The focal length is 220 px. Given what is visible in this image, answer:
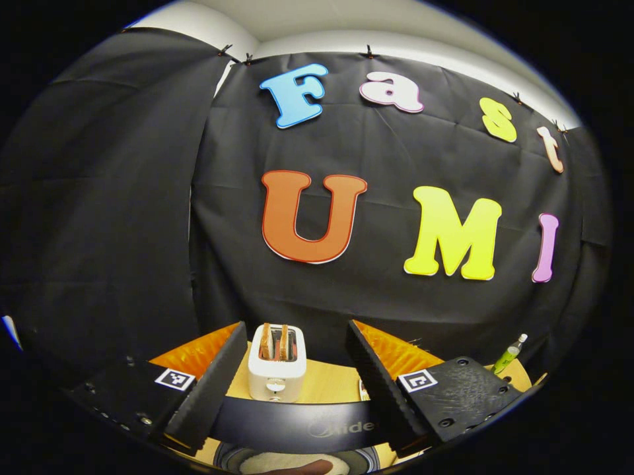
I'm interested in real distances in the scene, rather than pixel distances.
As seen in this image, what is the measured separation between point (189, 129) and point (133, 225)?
1.322ft

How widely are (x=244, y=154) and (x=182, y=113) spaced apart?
30.1 centimetres

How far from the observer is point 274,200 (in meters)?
0.590

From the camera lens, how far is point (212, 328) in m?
0.662

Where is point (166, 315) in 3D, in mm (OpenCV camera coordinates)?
(-495, 293, 519)

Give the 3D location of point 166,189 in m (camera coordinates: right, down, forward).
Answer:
(-0.456, -0.171, 0.508)

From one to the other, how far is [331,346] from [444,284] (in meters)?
0.413

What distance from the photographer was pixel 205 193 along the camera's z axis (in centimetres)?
60.8

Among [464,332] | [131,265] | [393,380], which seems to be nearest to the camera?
[393,380]

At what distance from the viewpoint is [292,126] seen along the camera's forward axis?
58.7cm

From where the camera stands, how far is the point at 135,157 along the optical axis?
39.0 centimetres

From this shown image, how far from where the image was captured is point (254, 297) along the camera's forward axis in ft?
1.977

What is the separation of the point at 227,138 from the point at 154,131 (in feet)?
0.856

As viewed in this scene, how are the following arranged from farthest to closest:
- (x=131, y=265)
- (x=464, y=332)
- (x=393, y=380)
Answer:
(x=464, y=332) → (x=131, y=265) → (x=393, y=380)

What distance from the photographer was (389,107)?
1.735 feet

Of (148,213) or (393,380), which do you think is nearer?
(393,380)

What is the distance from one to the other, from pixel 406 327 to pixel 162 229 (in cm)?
82.3

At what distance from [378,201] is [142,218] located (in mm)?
678

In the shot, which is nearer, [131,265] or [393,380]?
[393,380]

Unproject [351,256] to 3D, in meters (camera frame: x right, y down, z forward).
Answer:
(0.095, 0.060, 0.565)

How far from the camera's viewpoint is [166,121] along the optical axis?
1.437ft

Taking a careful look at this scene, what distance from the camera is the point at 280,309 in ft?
1.944

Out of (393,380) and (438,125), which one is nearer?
(393,380)
